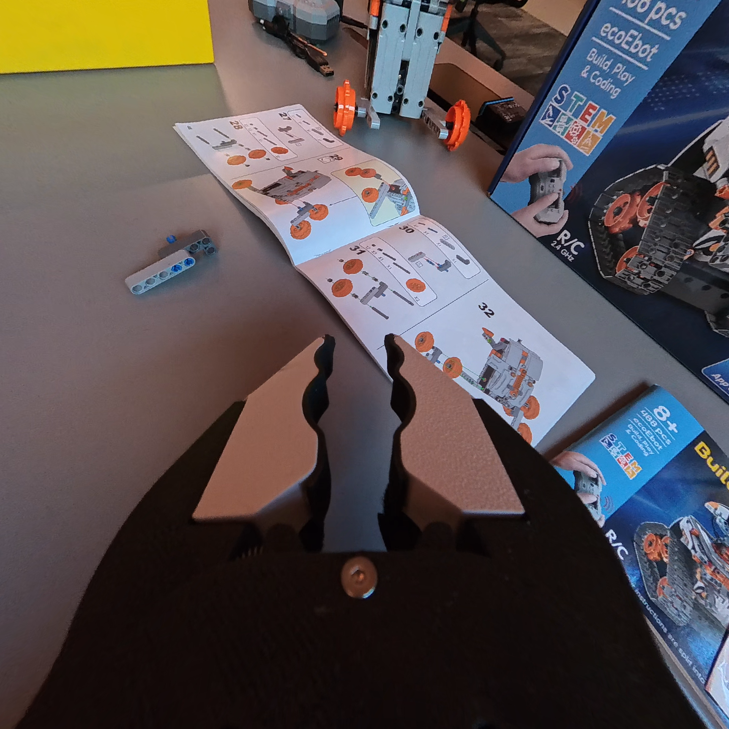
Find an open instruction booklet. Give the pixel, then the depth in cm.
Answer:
[374, 256], 22.1 cm

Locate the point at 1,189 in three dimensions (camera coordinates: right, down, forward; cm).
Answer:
(-23.6, -11.4, 19.9)

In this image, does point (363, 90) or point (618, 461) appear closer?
point (618, 461)

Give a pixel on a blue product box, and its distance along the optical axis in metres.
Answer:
(631, 158), 0.202 metres

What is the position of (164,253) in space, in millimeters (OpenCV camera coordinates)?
(-121, -67, 185)

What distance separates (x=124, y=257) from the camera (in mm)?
191

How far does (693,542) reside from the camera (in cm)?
16.6

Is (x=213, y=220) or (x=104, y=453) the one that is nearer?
(x=104, y=453)

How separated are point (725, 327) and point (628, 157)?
0.129 metres

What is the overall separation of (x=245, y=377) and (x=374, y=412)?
74mm

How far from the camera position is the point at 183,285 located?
19.0 centimetres

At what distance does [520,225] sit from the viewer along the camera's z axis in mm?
282

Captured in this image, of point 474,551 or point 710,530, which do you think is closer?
point 474,551

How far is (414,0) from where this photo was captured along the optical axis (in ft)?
0.844

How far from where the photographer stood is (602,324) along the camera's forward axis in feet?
0.784

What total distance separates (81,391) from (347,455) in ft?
0.444

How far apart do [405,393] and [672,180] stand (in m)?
0.237

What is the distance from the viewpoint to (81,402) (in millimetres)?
148

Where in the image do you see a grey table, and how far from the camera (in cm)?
(98, 374), 15.6 cm

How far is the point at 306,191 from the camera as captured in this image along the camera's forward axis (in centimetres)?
22.8
